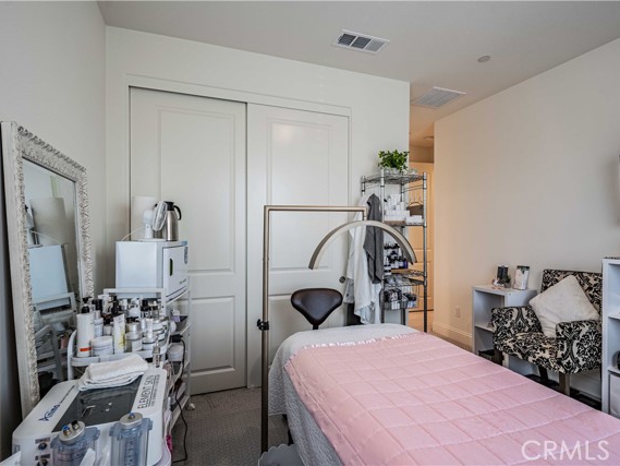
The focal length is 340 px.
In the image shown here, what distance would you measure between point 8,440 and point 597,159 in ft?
12.7

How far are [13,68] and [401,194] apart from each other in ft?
9.51

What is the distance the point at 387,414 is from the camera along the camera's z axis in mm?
1135

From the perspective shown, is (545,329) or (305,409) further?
(545,329)

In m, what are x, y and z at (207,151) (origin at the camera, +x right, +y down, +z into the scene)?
(-0.84, -0.68, 2.81)

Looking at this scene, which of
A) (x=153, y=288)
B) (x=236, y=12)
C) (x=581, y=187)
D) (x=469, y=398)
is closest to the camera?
(x=469, y=398)

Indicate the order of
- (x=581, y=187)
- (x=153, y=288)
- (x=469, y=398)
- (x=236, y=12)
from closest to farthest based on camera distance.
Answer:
(x=469, y=398), (x=153, y=288), (x=236, y=12), (x=581, y=187)

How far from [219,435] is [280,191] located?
1893mm

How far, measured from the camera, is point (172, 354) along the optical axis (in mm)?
2018

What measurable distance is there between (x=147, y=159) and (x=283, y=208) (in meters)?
1.37

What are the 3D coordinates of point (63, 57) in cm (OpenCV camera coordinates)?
(-122, -87, 170)

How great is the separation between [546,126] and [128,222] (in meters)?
3.68

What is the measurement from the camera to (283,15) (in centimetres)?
236

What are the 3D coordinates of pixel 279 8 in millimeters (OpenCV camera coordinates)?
(-203, -1513, 2272)

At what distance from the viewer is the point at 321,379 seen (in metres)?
1.45

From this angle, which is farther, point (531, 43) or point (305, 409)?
point (531, 43)

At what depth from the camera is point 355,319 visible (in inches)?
125

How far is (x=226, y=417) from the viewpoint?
241cm

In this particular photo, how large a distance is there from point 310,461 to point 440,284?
3.47m

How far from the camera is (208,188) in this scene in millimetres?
2800

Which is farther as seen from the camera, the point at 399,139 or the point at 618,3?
the point at 399,139

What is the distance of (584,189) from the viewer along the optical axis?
108 inches

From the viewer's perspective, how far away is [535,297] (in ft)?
9.44
